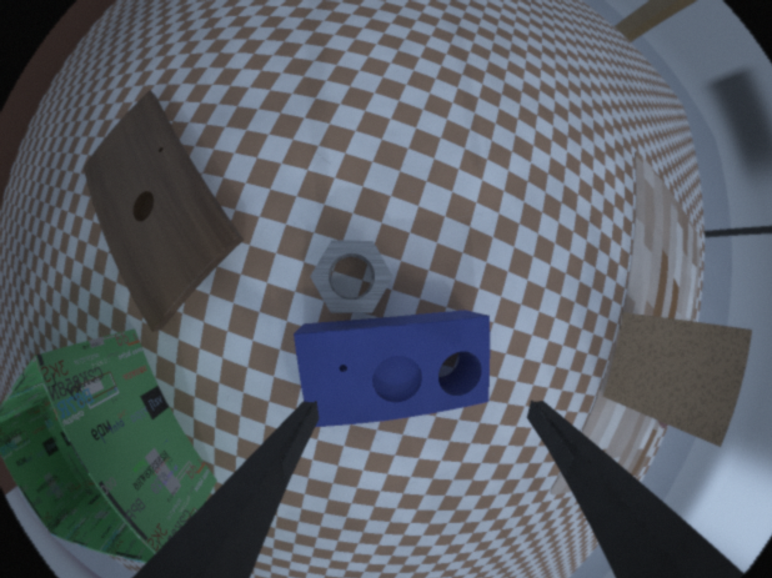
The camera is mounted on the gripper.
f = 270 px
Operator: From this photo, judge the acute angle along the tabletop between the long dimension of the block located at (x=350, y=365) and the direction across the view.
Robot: Approx. 4 degrees
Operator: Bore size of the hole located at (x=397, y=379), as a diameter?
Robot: Approx. 1.0 in
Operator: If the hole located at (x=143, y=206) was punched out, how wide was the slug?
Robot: Approx. 0.9 in
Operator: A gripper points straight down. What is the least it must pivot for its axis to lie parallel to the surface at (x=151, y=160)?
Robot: Approx. 90 degrees
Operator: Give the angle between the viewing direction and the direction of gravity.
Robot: Approx. 8 degrees
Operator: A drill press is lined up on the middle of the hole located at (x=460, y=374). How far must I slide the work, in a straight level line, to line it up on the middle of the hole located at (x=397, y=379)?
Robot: Approx. 1.4 in
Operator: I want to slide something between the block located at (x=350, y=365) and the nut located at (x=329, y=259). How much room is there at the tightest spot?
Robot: Approx. 0.2 in
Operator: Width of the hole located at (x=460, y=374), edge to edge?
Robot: Approx. 1.0 in
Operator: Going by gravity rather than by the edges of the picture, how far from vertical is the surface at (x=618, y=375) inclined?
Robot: Approx. 0 degrees
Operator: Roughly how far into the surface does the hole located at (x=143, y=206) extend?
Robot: Approx. 0.4 in
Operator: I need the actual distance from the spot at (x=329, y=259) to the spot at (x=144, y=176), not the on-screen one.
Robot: Approx. 6.2 in
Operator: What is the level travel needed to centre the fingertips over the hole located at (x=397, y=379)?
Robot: Approx. 0.3 in
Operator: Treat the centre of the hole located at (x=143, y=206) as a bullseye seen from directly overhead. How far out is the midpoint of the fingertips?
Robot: Approx. 8.2 in
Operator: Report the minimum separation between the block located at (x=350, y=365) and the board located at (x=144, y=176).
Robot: Approx. 2.6 in
